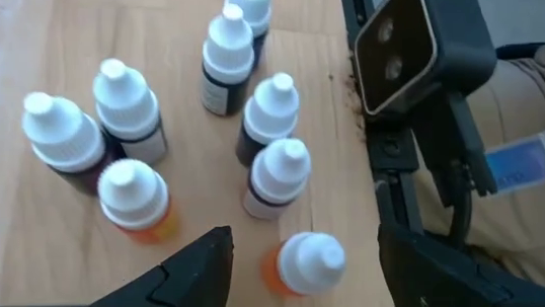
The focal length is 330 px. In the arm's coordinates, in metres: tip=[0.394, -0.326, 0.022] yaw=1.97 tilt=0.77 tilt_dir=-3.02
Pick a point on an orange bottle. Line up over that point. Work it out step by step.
Orange bottle: pixel (303, 265)
Going straight down, the gripper lands at: (285, 242)
Gap right in the picture: about -0.008 m (as if seen from straight overhead; perspective puts the point's pixel right of the landing spot)
Gap up in the picture: about -0.013 m
Picture right, in the arm's axes = (cos(yaw), sin(yaw)) = (cos(1.97), sin(1.97)) = (-0.389, 0.921)
Picture up, in the arm's axes = (-sin(yaw), cos(yaw)) = (-0.921, -0.389)
Move = gap right * picture right + gap up * picture up = -0.008 * (-0.389, 0.921) + (-0.013) * (-0.921, -0.389) = (0.015, -0.002) m
Target = tip + move = (0.394, -0.326) + (0.015, -0.002) = (0.409, -0.328) m
Distance to move = sqrt(0.015^2 + (-0.002)^2) = 0.015 m
Lined up already (within 0.02 m)? 0.015 < 0.02, so yes
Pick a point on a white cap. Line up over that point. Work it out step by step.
White cap: pixel (62, 131)
Going straight down, the gripper lands at: (285, 242)
Gap right in the picture: about -0.071 m
Gap up in the picture: about 0.019 m
Picture right, in the arm's axes = (cos(yaw), sin(yaw)) = (cos(1.97), sin(1.97)) = (-0.389, 0.921)
Picture up, in the arm's axes = (-sin(yaw), cos(yaw)) = (-0.921, -0.389)
Move = gap right * picture right + gap up * picture up = -0.071 * (-0.389, 0.921) + 0.019 * (-0.921, -0.389) = (0.010, -0.073) m
Target = tip + move = (0.394, -0.326) + (0.010, -0.073) = (0.404, -0.399) m
Distance to move = sqrt(0.010^2 + (-0.073)^2) = 0.074 m
Lined up already (within 0.02 m)? 0.074 >= 0.02, so no
